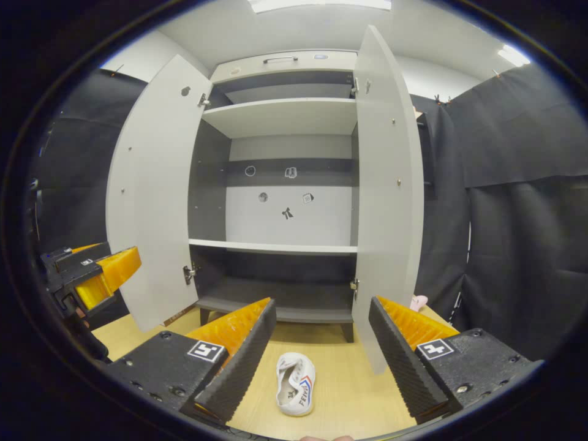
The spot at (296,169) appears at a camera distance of 72cm.
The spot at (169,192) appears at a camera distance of 40cm.
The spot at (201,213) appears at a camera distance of 57cm.
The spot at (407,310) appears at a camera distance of 10cm.
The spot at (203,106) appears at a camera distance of 48cm.
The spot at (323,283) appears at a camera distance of 62cm.
